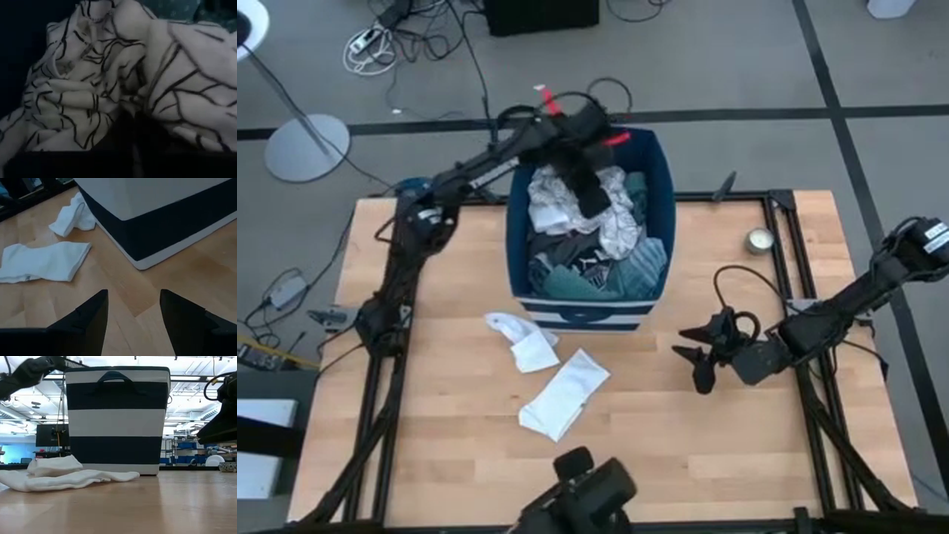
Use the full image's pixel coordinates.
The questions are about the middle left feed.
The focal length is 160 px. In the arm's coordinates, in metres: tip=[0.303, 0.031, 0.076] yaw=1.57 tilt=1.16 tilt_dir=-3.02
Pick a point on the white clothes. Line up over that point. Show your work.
White clothes: pixel (41, 262)
Where the gripper would land: (152, 341)
Offset right in the image: about -0.184 m
Offset up in the image: about 0.156 m
Image right, in the arm's axes = (cos(yaw), sin(yaw)) = (cos(1.57), sin(1.57)) = (0.001, 1.000)
Image up, in the arm's axes = (-sin(yaw), cos(yaw)) = (-1.000, 0.001)
Move = offset right * image right + offset up * image up = -0.184 * (0.001, 1.000) + 0.156 * (-1.000, 0.001) = (-0.156, -0.184) m
Target = tip + move = (0.303, 0.031) + (-0.156, -0.184) = (0.147, -0.153) m
Length of the move = sqrt((-0.156)^2 + (-0.184)^2) = 0.241 m
Lined up to begin with (within 0.02 m)? 0.241 >= 0.02, so no
